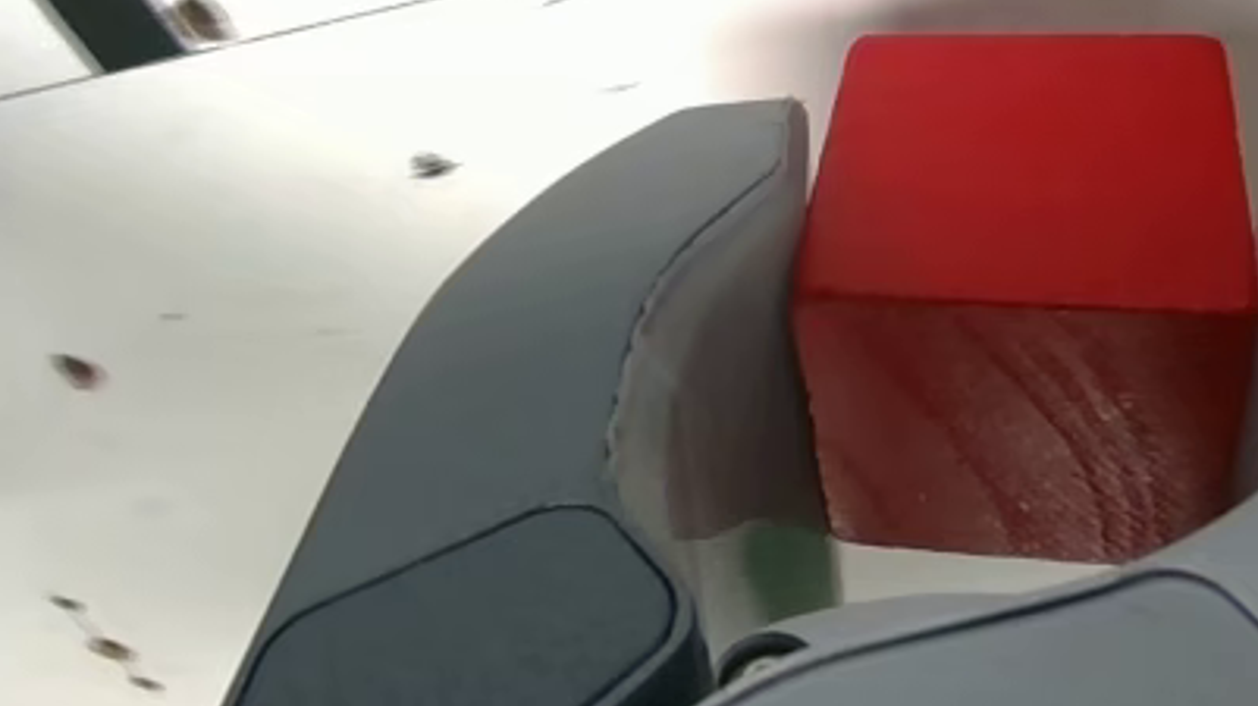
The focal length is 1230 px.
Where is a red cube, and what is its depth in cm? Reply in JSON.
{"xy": [1024, 312], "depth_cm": 10.6}
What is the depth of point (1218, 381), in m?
0.11
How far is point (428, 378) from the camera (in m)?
0.09
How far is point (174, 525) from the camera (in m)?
0.28
